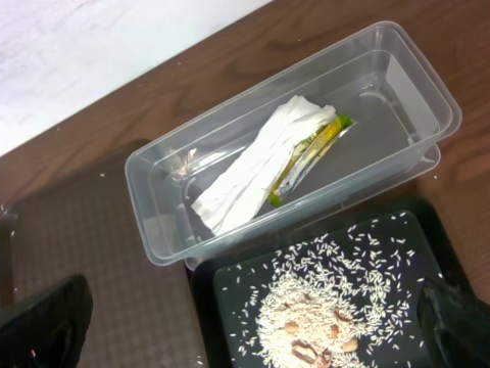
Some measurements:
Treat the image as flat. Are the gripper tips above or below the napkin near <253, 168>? below
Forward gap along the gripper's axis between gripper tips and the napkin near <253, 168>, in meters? about 0.306 meters
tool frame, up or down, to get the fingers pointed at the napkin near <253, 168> down
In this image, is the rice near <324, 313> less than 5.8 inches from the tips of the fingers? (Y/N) N
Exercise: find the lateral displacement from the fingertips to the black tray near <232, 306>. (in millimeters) left 23 millimeters
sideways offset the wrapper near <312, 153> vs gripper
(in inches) right 2.8 inches
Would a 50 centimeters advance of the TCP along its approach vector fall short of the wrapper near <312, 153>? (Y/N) N
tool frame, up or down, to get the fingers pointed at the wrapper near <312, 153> down
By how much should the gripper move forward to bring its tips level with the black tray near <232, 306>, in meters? about 0.225 meters
